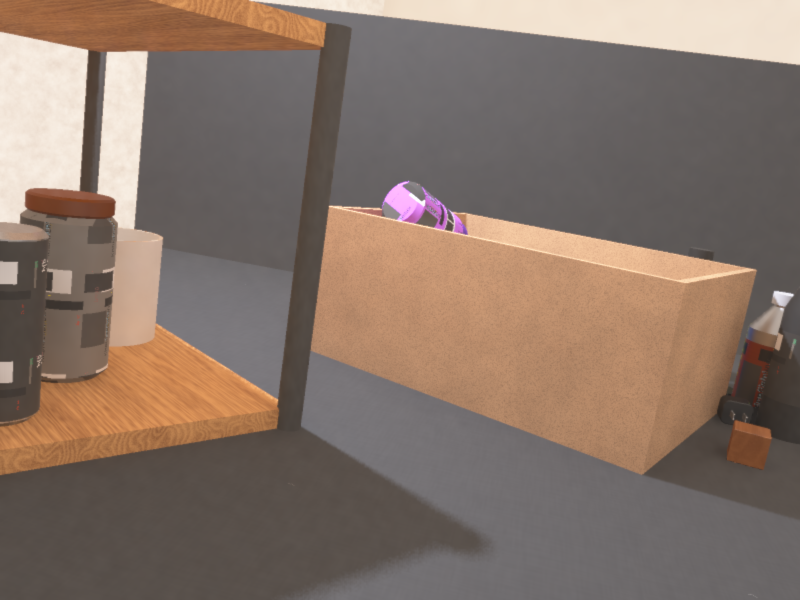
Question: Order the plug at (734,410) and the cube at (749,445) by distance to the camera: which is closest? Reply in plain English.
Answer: I'd say the cube.

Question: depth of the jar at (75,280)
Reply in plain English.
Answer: Around 56.6 centimetres.

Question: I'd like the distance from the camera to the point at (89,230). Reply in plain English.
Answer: Close to 56.4 centimetres.

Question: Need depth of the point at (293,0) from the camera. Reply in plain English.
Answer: Depth: 442.8 centimetres.

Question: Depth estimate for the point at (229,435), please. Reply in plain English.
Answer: Looks like 57.4 centimetres.

